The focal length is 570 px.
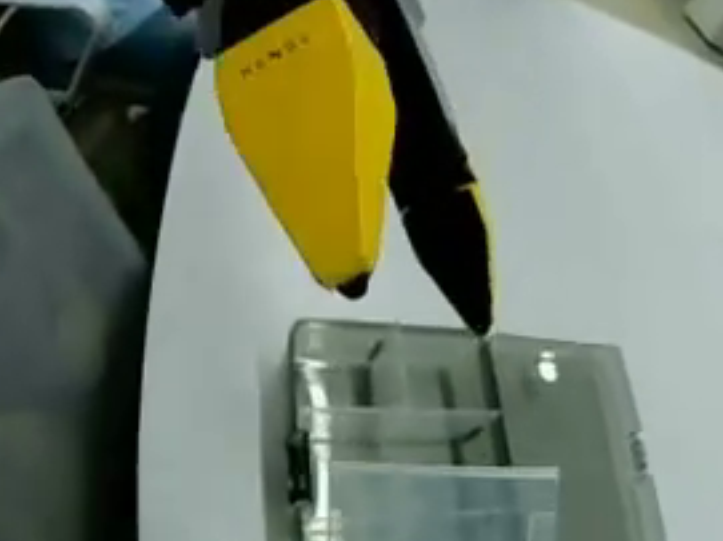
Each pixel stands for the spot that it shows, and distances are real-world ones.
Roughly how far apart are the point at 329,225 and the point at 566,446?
297 millimetres

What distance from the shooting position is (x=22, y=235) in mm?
223

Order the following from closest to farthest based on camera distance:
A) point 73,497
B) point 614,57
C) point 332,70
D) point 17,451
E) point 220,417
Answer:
point 332,70 < point 17,451 < point 73,497 < point 220,417 < point 614,57

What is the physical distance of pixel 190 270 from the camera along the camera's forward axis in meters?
0.345

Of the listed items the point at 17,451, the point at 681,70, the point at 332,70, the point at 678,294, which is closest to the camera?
the point at 332,70

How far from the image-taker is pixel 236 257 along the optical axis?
14.12 inches

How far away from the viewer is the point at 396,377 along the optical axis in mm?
338

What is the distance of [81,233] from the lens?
0.896 ft

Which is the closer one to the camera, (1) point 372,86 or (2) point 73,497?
(1) point 372,86

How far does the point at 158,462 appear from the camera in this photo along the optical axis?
0.276 m

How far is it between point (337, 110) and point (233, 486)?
252 millimetres

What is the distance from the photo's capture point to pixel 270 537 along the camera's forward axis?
27.1cm

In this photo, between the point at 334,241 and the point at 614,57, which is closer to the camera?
the point at 334,241

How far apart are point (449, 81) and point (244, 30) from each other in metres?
0.486

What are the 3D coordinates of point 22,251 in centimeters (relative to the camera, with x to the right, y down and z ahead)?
(-15.4, -1.1, 22.3)

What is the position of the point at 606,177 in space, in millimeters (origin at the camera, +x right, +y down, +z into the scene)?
(244, -98, 527)

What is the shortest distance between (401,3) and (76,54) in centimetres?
83.9

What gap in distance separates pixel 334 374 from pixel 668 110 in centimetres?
61.8

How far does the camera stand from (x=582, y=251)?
0.455m

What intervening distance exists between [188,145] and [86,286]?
159 mm

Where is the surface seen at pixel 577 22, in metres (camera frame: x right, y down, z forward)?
(0.303, -0.372, 0.729)

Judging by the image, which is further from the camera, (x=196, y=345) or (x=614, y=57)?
(x=614, y=57)

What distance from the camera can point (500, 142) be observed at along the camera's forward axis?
1.644 ft
